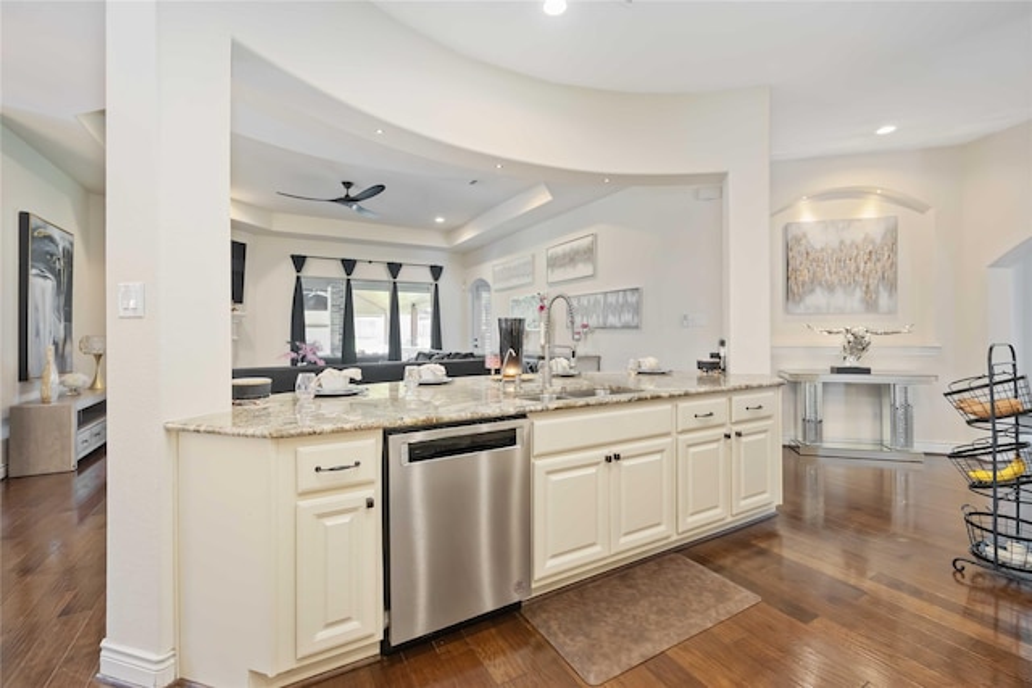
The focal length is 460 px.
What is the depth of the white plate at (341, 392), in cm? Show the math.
Edge pixels: (315, 392), (366, 389)
Physical size ≈ 25.1 cm
Size in the image = √((366 − 315)² + (392 − 389)²) = 51 px
Depth = focal length × physical size ÷ size in the image = 460 × 25.1 ÷ 51 = 226.4 cm
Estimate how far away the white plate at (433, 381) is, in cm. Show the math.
Edge pixels: (418, 382), (452, 381)
Physical size ≈ 19.9 cm
Size in the image = √((452 − 418)² + (382 − 381)²) = 34 px
Depth = focal length × physical size ÷ size in the image = 460 × 19.9 ÷ 34 = 269.2 cm
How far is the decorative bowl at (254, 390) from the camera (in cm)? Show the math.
Edge pixels: (231, 389), (271, 387)
Physical size ≈ 18.1 cm
Size in the image = √((271 − 231)² + (389 − 387)²) = 40 px
Depth = focal length × physical size ÷ size in the image = 460 × 18.1 ÷ 40 = 208.2 cm
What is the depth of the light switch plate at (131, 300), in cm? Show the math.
Edge pixels: (131, 282), (131, 318)
Physical size ≈ 12.3 cm
Size in the image = 318 − 282 = 36 px
Depth = focal length × physical size ÷ size in the image = 460 × 12.3 ÷ 36 = 157.2 cm
